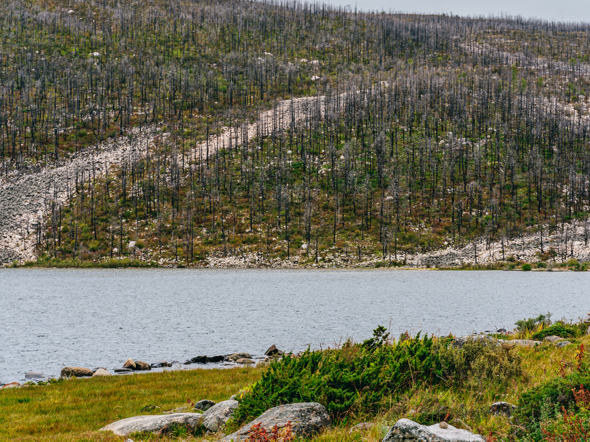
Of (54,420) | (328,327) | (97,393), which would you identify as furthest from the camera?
(328,327)

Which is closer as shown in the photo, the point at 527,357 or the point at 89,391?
the point at 527,357

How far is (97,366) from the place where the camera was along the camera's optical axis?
93.9 ft

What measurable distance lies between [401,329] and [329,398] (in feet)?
81.4

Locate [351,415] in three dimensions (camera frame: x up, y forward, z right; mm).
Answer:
(-4362, 12038, 1270)

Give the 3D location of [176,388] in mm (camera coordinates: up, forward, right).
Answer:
(-6601, 21434, -4604)

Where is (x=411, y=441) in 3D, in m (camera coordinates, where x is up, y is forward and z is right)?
(-3.11, 7.49, 1.63)

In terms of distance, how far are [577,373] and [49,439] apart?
1193 centimetres

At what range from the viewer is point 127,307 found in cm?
5424

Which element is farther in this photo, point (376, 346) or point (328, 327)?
point (328, 327)

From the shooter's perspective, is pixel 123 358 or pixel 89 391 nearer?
pixel 89 391

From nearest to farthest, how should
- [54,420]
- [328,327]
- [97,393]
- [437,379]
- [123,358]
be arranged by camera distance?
[437,379]
[54,420]
[97,393]
[123,358]
[328,327]

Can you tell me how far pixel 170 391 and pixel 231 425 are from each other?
28.7ft

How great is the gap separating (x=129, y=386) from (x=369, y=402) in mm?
13069

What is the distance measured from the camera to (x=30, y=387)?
22267mm

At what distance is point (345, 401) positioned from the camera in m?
12.3

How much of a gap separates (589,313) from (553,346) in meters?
14.2

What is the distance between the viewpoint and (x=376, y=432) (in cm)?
1000

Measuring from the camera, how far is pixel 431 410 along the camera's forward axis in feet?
35.6

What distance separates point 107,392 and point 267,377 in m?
10.3

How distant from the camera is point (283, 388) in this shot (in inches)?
509

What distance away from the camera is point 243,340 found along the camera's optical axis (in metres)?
36.3

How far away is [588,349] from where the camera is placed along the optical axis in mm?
15152
